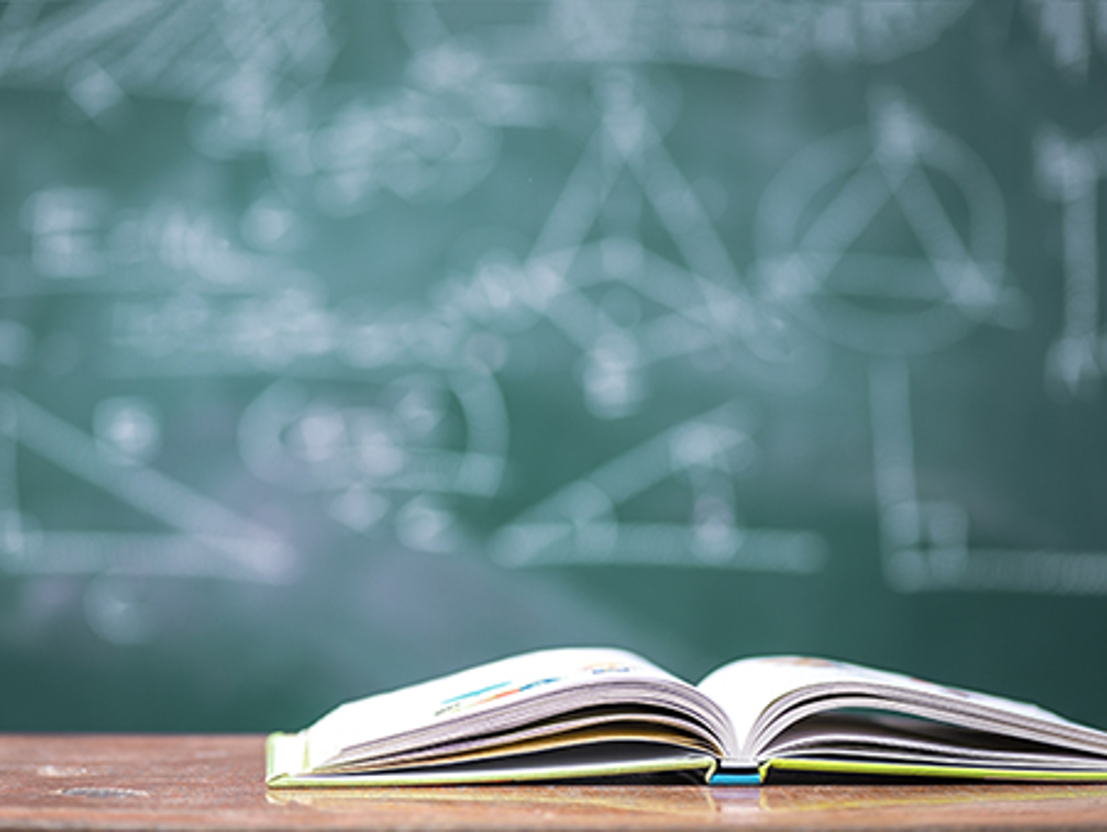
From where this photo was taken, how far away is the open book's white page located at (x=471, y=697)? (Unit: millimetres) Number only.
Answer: 667
